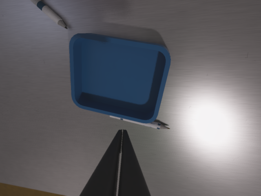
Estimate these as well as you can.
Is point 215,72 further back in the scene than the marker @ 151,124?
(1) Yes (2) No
2
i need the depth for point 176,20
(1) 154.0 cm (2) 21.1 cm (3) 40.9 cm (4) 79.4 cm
2
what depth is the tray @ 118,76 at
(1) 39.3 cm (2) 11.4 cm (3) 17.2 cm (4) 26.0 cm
4
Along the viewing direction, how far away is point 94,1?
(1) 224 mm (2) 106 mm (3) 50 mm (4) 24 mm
1
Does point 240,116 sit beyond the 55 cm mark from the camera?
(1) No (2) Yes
1
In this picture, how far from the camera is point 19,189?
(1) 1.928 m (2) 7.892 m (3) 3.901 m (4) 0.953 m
1
